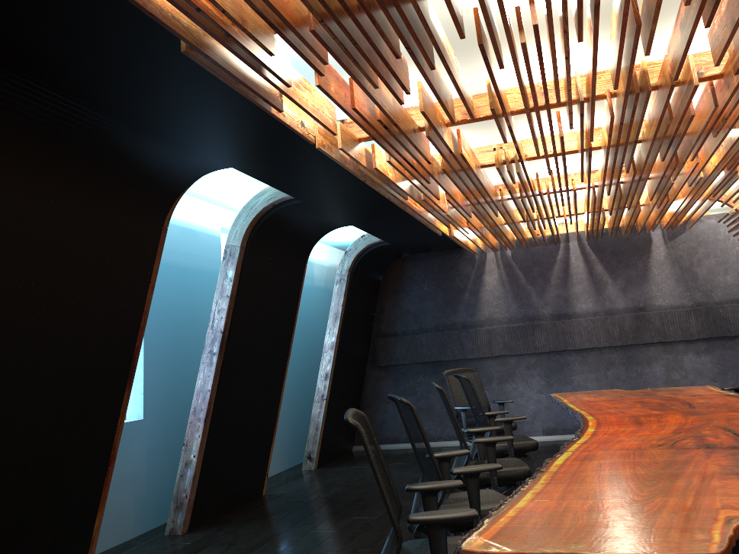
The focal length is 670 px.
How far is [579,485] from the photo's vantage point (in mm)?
3198

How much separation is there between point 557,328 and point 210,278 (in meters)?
5.39

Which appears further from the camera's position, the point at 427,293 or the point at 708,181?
the point at 427,293

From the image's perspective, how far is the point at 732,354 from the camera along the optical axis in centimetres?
985

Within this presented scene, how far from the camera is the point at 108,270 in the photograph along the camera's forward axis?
498 cm

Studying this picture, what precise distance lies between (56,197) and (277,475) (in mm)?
6267

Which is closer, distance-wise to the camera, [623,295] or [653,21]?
[653,21]

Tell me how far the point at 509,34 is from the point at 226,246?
440cm

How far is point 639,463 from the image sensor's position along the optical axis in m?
3.58

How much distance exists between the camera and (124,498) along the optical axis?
6698 millimetres

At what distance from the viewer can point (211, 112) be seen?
414 cm

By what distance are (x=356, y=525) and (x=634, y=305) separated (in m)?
5.92

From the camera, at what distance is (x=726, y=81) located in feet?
14.1

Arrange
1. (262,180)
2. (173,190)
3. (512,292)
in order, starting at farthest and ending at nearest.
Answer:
1. (512,292)
2. (262,180)
3. (173,190)

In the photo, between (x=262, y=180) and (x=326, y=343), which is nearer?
(x=262, y=180)

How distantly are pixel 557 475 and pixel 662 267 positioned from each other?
302 inches

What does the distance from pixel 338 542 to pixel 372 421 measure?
5.42 m

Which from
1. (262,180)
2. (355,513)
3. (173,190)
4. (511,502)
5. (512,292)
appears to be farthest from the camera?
(512,292)

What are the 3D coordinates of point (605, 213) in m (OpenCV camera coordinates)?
(4.24, -1.13, 11.91)

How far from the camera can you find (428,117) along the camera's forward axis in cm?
422

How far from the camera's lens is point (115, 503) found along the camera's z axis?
6572mm

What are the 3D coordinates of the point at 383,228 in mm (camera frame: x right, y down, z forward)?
(177, -620, 8632)

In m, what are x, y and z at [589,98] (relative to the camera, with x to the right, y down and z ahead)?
(1.43, -1.15, 4.20)
